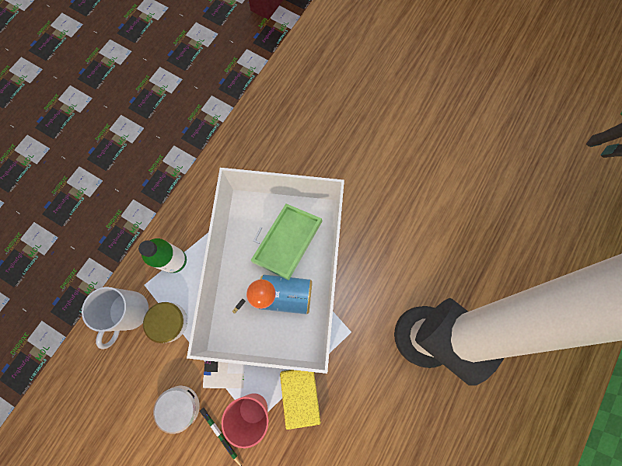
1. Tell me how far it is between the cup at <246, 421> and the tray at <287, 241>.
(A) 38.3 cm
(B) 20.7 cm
A
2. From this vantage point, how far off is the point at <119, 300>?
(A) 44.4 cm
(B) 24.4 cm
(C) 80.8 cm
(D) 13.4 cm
C
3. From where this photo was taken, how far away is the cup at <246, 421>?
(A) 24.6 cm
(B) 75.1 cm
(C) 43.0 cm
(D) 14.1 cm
B
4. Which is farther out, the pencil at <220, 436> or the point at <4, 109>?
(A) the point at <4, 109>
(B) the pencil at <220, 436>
A
